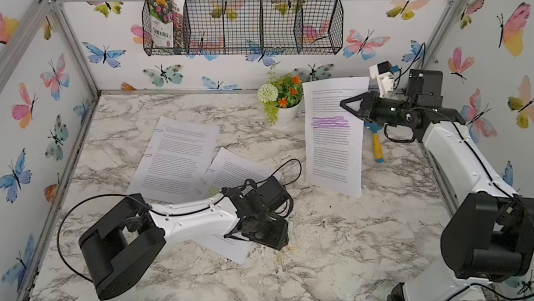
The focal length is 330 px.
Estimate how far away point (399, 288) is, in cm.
68.1
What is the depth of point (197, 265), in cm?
84.3
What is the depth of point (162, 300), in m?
0.795
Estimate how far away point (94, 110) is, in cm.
122.0
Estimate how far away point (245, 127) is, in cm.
112.8
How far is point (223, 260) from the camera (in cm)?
85.2
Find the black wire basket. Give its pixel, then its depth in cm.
(277, 16), 98.7 cm
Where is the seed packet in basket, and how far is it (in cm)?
(164, 7), 90.1 cm
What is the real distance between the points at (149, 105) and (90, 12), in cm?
35.7
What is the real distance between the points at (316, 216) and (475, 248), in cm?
48.5
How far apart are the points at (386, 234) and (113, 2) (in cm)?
102.6
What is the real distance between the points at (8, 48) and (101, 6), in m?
0.313
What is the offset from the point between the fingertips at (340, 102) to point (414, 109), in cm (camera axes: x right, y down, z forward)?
8.5, 2.5, -19.5
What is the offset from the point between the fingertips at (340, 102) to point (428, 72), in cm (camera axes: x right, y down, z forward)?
12.1, -5.0, -18.1
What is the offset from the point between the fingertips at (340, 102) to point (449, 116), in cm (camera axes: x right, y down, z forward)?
13.4, 4.0, -22.6
